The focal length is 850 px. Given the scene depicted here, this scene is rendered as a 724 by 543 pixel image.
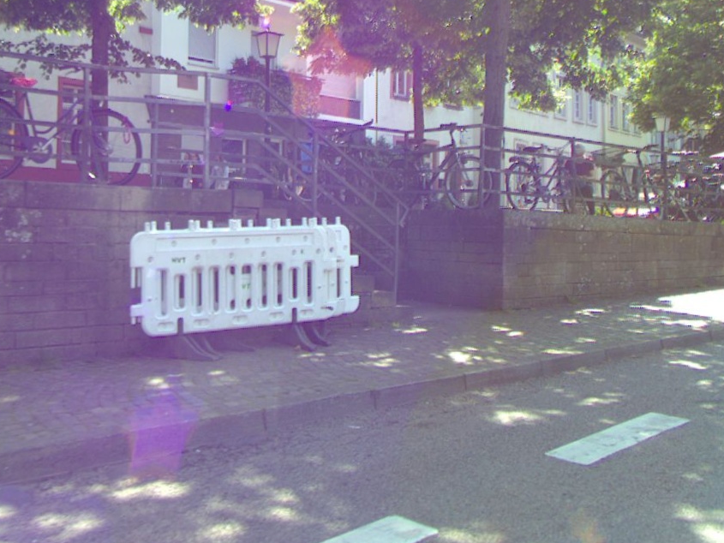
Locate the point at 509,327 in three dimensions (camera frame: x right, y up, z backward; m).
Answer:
(1.42, -0.53, -9.18)

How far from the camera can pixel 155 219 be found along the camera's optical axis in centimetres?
679

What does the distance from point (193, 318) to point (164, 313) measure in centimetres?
25

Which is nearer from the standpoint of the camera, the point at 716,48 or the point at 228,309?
the point at 228,309

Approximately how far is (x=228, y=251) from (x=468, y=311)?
397 centimetres

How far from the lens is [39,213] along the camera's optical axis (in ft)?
21.0

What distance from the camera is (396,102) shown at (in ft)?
99.8

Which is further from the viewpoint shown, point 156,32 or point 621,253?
point 156,32

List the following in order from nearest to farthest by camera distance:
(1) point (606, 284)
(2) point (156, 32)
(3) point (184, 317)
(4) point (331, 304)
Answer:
(3) point (184, 317)
(4) point (331, 304)
(1) point (606, 284)
(2) point (156, 32)

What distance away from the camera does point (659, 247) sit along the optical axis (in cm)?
1333

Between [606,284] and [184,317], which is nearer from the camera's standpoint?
[184,317]

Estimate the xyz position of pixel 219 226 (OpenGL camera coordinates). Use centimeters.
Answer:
(-120, 36, -713)

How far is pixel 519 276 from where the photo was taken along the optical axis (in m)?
11.0

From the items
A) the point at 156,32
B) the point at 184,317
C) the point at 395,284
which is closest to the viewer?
the point at 184,317

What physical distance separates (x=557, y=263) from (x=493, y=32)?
10.9ft

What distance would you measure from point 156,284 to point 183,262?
0.30 meters

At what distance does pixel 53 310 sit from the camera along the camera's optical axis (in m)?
6.53

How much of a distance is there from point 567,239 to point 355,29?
25.1 ft

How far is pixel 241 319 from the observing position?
734 cm

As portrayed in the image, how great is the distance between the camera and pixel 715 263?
572 inches

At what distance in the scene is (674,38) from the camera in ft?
96.1

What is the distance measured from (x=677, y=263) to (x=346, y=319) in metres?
6.68

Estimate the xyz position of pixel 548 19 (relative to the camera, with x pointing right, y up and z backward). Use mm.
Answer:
(2565, 3430, -12524)
